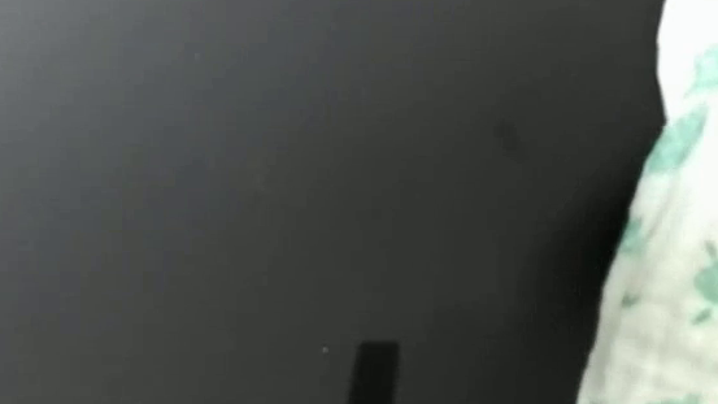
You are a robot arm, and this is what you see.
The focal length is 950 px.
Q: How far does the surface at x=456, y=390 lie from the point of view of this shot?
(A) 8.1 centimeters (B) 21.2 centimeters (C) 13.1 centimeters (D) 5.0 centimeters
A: B
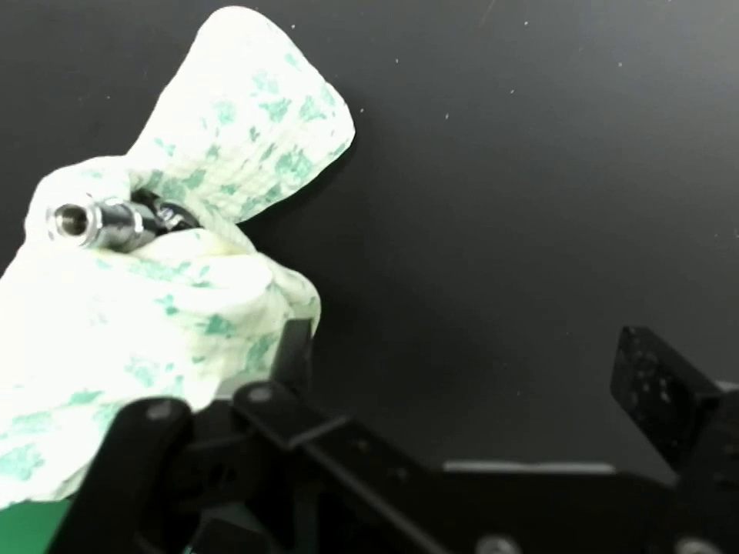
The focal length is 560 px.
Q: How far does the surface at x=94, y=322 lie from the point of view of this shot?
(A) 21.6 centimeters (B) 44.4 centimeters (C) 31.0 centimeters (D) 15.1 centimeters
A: D
